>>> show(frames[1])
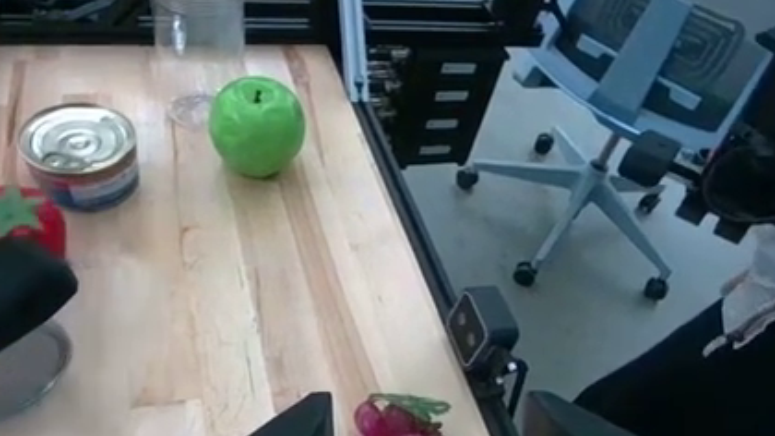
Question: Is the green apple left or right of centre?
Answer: left

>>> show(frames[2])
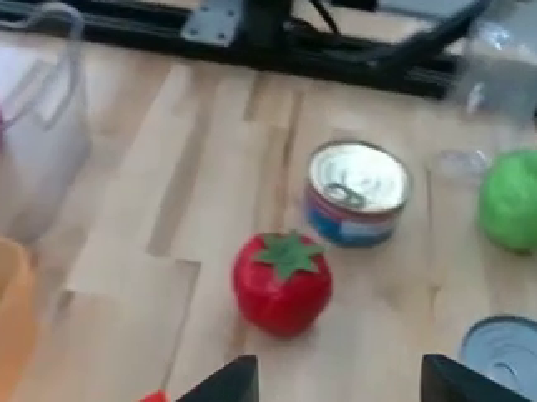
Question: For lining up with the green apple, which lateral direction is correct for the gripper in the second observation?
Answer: right

